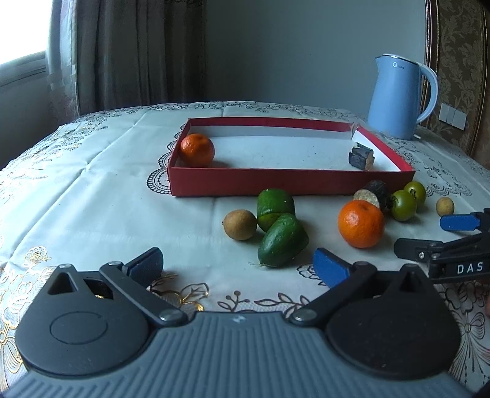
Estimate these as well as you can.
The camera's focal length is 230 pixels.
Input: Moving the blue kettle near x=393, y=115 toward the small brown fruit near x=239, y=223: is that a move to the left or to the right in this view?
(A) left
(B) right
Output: A
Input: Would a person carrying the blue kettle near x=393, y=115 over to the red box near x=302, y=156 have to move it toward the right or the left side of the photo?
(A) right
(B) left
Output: B
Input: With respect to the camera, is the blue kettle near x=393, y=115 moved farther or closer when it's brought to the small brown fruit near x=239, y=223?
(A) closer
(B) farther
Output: A
